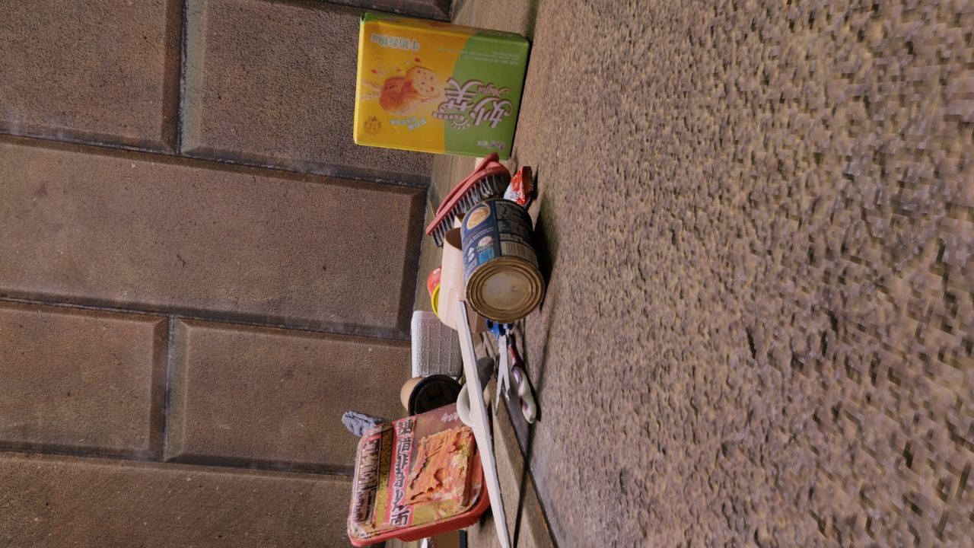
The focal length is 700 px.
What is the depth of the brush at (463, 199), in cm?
91.3
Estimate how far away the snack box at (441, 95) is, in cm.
90.2
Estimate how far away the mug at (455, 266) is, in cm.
84.5
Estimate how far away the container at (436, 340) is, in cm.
121.5
